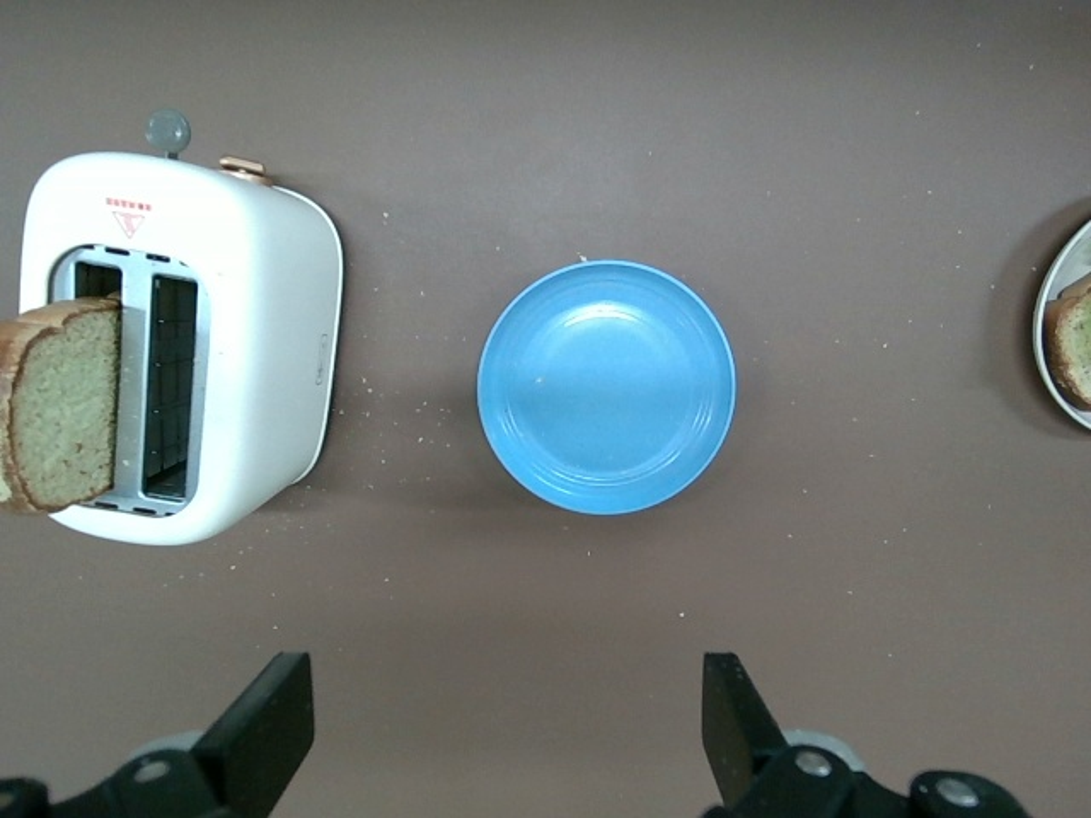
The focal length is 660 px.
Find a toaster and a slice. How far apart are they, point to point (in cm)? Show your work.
Toaster: at (222, 259), depth ≈ 35.3 cm
Slice: at (62, 348), depth ≈ 32.3 cm
Gap across the image ≈ 8.2 cm
Depth gap = 35.3 - 32.3 = 3.0 cm
Distance = √(gap across the image² + depth gap²) = √(8.2² + 3.0²) = 8.7 cm
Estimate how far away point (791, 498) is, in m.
0.552
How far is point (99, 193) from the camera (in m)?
0.344
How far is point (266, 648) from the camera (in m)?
0.574
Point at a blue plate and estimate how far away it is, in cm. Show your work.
Location: (607, 367)
Opposite edges: (478, 387), (735, 387)
Apparent size = 735 - 478 = 257 px
Physical size ≈ 19.7 cm
Depth = focal length × physical size / apparent size = 660 × 19.7 / 257 = 50.6 cm
